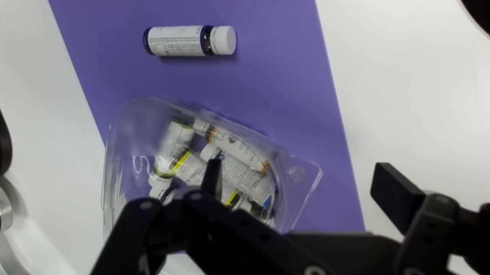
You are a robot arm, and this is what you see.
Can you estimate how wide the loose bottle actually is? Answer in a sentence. The real width of the loose bottle is roughly 0.9 inches.
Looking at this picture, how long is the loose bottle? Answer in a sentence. Along its longest axis, the loose bottle measures 3.2 inches.
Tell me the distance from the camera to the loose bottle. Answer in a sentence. The loose bottle is at a depth of 8.9 inches.
